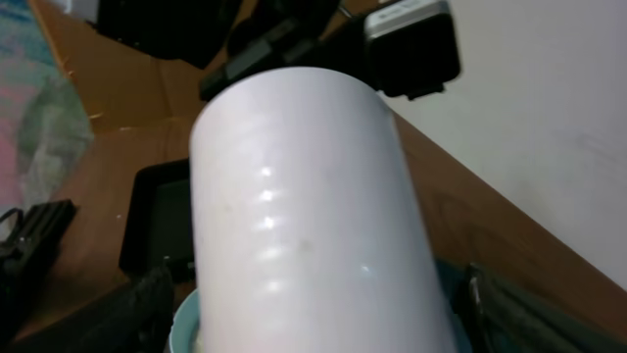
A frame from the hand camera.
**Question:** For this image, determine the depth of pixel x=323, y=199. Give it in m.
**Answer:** 0.073m

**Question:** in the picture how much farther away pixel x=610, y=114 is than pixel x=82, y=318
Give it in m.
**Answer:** 0.311m

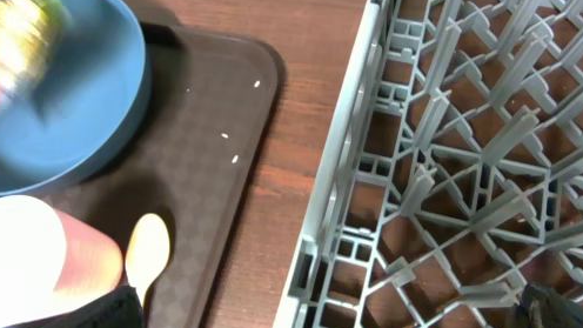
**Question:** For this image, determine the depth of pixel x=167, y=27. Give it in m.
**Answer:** 0.373m

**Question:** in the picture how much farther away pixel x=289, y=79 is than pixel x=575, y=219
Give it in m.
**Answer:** 0.090m

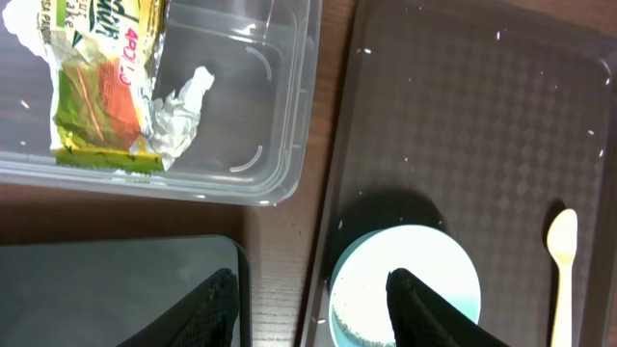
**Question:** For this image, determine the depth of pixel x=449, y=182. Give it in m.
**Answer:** 0.288m

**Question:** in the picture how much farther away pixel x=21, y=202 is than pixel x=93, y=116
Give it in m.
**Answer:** 0.061m

